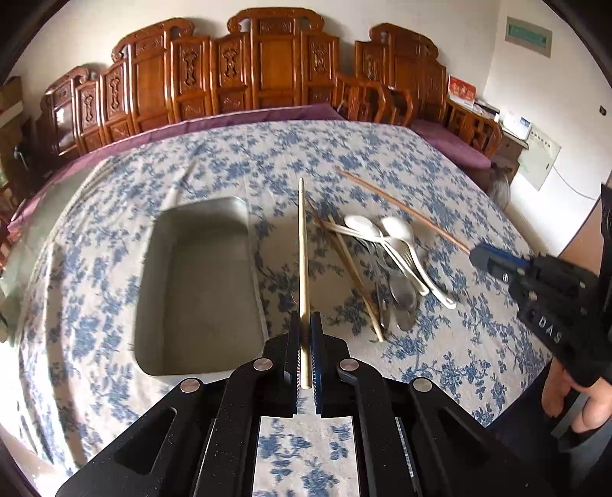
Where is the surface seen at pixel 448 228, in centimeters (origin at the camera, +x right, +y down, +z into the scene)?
(25.1, -5.6, 35.6)

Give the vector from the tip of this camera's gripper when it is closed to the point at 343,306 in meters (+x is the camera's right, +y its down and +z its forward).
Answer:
(0.042, 0.017, 0.125)

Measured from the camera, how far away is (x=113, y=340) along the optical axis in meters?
0.199

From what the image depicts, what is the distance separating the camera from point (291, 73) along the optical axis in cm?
97.6

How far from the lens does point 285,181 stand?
40.3 centimetres

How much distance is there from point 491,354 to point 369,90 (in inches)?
38.99

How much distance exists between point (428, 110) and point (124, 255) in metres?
1.759

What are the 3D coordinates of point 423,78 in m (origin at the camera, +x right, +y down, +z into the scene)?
(0.777, -1.201, 1.054)

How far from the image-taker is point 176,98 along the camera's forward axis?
2.951 ft

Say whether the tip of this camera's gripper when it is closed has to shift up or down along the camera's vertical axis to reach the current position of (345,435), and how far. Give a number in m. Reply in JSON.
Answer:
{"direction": "down", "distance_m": 0.124}

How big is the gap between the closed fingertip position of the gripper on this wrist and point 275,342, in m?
0.035

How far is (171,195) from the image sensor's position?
1.207ft

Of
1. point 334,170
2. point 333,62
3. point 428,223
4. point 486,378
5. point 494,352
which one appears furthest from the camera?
point 333,62

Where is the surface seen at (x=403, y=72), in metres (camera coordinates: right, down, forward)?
(0.616, -1.180, 1.032)

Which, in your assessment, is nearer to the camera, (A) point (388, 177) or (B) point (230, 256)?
(B) point (230, 256)

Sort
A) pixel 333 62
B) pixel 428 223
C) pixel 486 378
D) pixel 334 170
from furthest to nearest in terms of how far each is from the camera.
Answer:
pixel 333 62, pixel 334 170, pixel 428 223, pixel 486 378

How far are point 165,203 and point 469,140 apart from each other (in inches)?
62.34

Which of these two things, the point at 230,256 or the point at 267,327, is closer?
the point at 267,327

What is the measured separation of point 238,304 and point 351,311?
0.124m

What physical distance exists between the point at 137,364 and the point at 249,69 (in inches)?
53.08

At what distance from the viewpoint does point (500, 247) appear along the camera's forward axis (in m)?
0.341

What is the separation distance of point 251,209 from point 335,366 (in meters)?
0.308

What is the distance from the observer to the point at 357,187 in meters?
0.404

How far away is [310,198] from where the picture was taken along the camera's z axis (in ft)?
1.221

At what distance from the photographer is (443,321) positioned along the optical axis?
0.806 ft

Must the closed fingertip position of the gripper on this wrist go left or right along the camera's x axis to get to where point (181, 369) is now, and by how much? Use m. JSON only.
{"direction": "left", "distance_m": 0.124}

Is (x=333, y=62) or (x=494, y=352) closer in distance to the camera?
(x=494, y=352)
